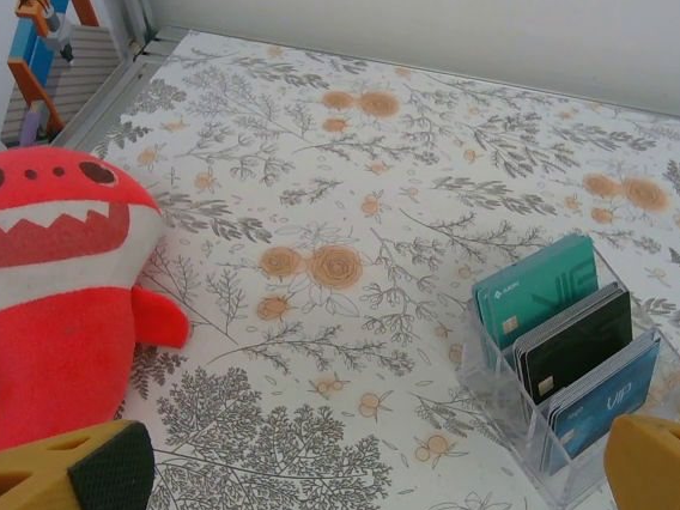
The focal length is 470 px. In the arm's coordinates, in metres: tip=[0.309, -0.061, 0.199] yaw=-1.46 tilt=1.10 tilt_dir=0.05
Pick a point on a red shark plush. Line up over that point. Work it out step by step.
Red shark plush: pixel (50, 291)
Where the gripper would land: below the picture
Error right in the picture ≈ -0.156 m
Error up in the picture ≈ 0.109 m
Picture right, in the arm's axes = (cos(yaw), sin(yaw)) = (cos(-1.46), sin(-1.46)) = (0.111, -0.994)
Picture up, in the arm's axes = (-sin(yaw), cos(yaw)) = (0.994, 0.111)
Move = error right × picture right + error up × picture up = -0.156 × (0.111, -0.994) + 0.109 × (0.994, 0.111) = (0.091, 0.167) m
Target = tip + move = (0.309, -0.061) + (0.091, 0.167) = (0.400, 0.106) m
Length of the move = √(0.091² + 0.167²) = 0.190 m
Already lined up (within 0.02 m)? 0.190 ≥ 0.02, so no
